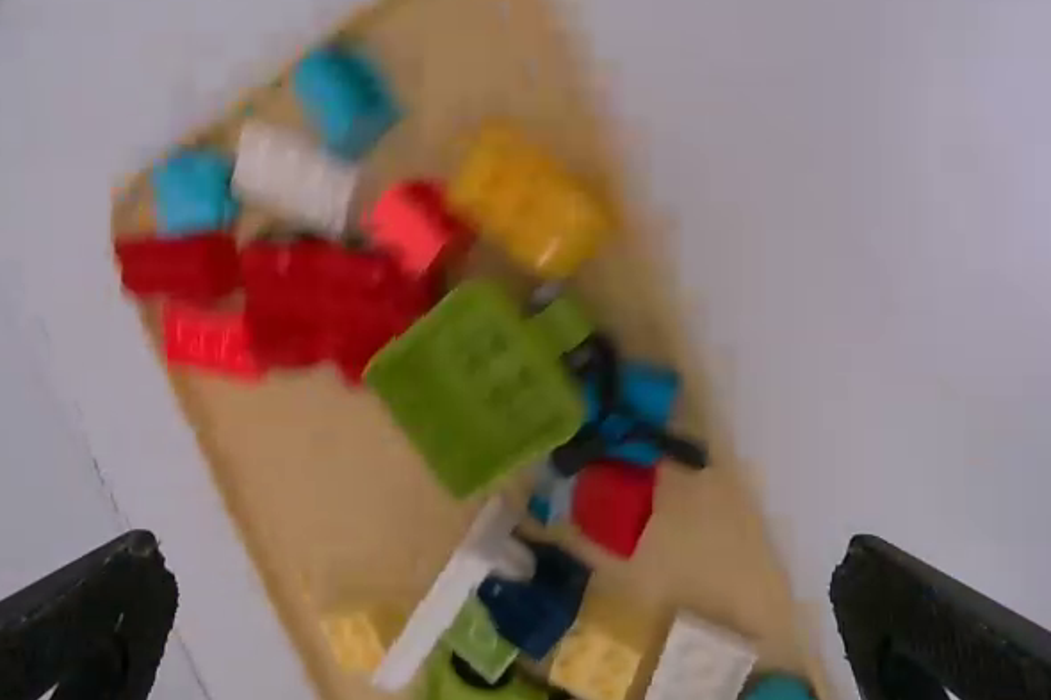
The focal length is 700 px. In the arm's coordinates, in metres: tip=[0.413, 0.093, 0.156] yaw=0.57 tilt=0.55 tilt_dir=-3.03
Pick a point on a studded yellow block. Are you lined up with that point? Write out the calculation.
Studded yellow block: at (594, 667)
Where the gripper would land: (739, 319)
Error right in the image: about -0.045 m
Error up in the image: about -0.152 m
Image right, in the arm's axes = (cos(yaw), sin(yaw)) = (cos(0.57), sin(0.57)) = (0.842, 0.540)
Image up, in the arm's axes = (-sin(yaw), cos(yaw)) = (-0.540, 0.842)
Move = error right * image right + error up * image up = -0.045 * (0.842, 0.540) + (-0.152) * (-0.540, 0.842) = (0.044, -0.152) m
Goal = tip + move = (0.413, 0.093) + (0.044, -0.152) = (0.457, -0.059) m
Distance to move = sqrt(0.044^2 + (-0.152)^2) = 0.158 m
Lined up (within 0.02 m)? 0.158 >= 0.02, so no
